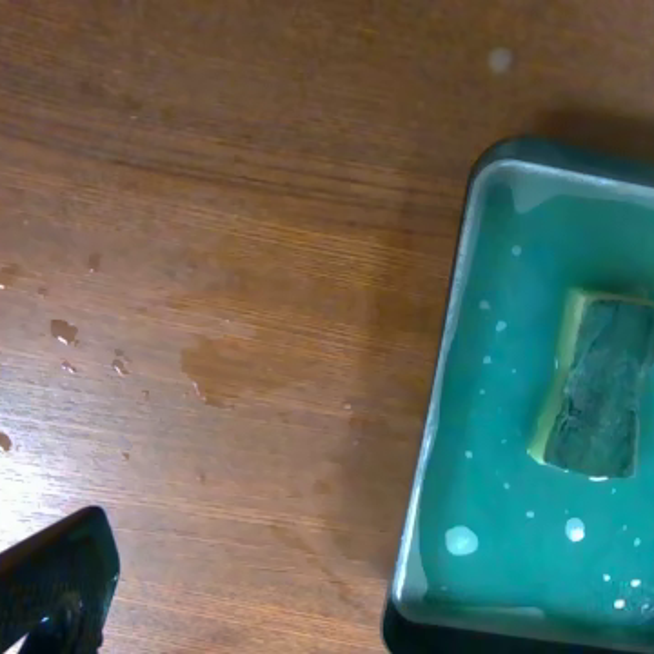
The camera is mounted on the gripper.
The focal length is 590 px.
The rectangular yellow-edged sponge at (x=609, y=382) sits 30cm from the camera.
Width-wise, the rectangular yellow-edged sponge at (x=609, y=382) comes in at 5cm.
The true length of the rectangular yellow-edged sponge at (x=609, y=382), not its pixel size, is 9cm.
